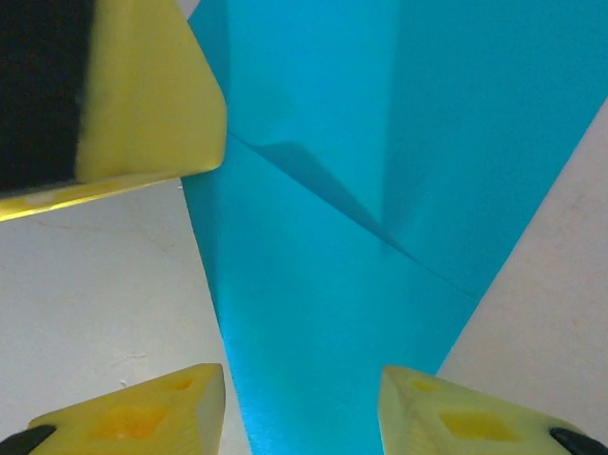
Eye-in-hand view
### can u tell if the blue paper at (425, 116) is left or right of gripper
right

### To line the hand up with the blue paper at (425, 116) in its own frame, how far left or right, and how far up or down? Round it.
right: 4cm; up: 5cm

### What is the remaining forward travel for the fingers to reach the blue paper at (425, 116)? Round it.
5cm

